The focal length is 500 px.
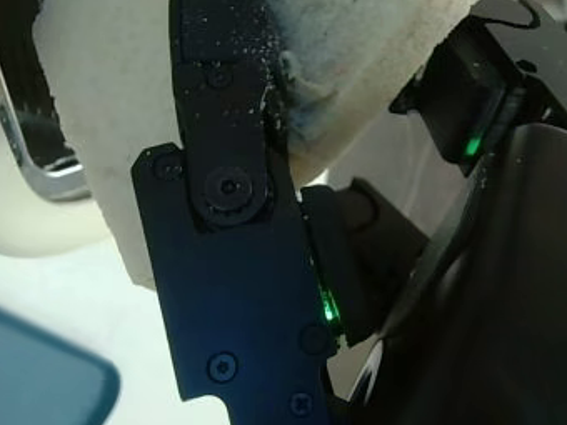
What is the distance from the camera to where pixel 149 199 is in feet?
0.26

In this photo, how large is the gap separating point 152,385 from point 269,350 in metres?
0.46

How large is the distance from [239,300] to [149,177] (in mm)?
23

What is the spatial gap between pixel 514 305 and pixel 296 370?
3.2 cm

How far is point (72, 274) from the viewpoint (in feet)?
1.25

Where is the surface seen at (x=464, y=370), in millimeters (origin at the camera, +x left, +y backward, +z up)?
(-20, -53, -18)

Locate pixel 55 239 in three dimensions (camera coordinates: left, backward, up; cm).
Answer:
(7.4, -17.8, -0.9)

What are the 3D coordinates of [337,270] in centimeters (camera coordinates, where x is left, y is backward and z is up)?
(-0.9, -7.8, -0.9)

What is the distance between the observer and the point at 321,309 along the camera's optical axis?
0.07m

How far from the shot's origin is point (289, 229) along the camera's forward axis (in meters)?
0.08

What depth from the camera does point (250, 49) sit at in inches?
3.29

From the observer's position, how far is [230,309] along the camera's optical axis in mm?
74

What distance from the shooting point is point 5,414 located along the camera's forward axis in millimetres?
366

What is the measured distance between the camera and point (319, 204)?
0.08 m

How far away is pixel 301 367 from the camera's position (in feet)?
0.23

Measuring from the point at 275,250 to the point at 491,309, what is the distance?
0.03 metres

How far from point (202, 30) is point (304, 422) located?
6.2 cm
